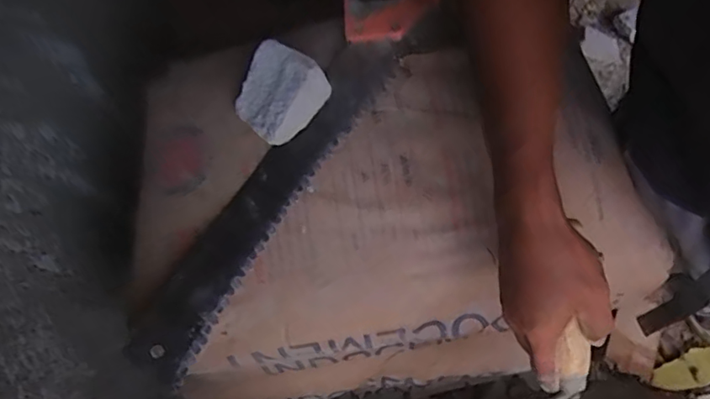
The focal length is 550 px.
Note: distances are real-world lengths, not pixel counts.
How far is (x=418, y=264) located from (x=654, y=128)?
0.248 meters

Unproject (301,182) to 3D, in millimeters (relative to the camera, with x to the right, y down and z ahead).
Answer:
(-54, -17, 571)

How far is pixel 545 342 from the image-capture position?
40.7 cm

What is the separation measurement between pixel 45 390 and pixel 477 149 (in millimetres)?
510

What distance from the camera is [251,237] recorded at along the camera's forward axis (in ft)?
1.809

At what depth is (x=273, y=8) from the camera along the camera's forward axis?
112.9 centimetres

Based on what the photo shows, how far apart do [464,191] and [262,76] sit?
24.1 centimetres

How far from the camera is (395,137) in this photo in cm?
57.9

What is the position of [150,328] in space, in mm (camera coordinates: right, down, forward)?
(-194, 123, 531)

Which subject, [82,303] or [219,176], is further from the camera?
[82,303]

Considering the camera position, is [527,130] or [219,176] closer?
[527,130]

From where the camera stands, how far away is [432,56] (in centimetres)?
60.1

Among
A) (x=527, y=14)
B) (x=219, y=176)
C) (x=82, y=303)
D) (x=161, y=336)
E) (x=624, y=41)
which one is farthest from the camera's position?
(x=624, y=41)

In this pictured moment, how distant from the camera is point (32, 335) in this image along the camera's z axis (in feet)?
1.876

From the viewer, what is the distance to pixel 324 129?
594 mm

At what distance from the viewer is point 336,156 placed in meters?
0.574

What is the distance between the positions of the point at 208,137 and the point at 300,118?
0.338ft

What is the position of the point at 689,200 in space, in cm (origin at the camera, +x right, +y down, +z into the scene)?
(29.0, 0.1, 46.6)

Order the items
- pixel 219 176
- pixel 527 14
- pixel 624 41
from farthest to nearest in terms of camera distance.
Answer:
pixel 624 41 → pixel 219 176 → pixel 527 14

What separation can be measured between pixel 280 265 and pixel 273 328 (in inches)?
2.67

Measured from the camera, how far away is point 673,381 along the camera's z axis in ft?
3.838

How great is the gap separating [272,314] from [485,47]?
32.4 cm

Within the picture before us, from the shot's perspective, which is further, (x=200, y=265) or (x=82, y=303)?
(x=82, y=303)
